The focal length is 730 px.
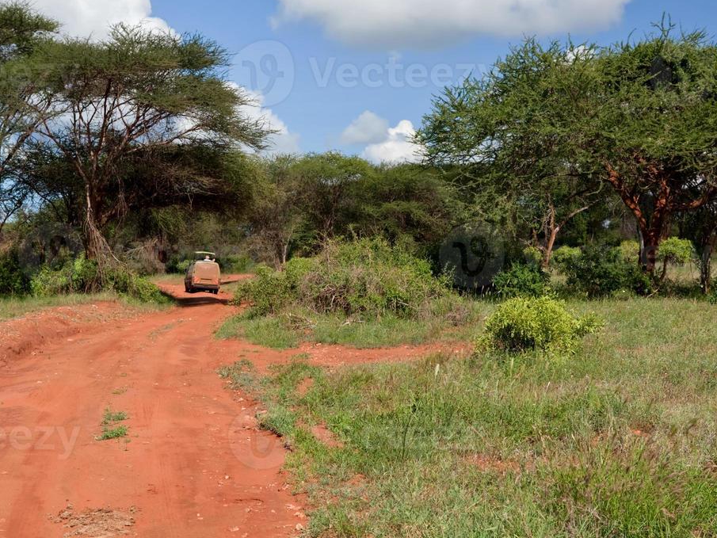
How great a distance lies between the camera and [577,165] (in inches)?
744

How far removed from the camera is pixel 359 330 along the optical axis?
13.5 m

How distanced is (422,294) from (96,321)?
7.92 meters

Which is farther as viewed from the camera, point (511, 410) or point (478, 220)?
point (478, 220)

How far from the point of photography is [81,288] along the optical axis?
69.9 ft

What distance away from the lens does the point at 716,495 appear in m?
4.90

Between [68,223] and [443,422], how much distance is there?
2153 cm

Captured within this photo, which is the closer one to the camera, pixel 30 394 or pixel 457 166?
pixel 30 394

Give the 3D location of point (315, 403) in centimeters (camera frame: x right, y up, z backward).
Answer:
(-51, -159, -863)

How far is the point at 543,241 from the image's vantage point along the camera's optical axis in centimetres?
2684

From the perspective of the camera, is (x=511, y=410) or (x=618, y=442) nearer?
(x=618, y=442)

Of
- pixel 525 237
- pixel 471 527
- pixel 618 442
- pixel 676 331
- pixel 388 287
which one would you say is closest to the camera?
pixel 471 527

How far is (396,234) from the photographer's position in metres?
33.0

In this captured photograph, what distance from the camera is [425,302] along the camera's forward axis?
14774mm

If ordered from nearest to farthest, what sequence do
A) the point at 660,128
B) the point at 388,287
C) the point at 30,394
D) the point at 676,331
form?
the point at 30,394, the point at 676,331, the point at 388,287, the point at 660,128

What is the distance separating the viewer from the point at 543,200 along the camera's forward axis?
766 inches

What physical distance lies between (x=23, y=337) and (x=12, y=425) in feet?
18.5

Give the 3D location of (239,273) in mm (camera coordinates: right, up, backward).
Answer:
(-6539, -267, -39905)

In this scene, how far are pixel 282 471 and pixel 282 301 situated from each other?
9206 mm

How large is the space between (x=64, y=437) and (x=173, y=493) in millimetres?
1993

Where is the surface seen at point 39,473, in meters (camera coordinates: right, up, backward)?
(-2.90, -1.85, -6.46)

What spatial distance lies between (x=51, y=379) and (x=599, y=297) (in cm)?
1262

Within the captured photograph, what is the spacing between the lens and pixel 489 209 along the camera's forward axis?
19.5m
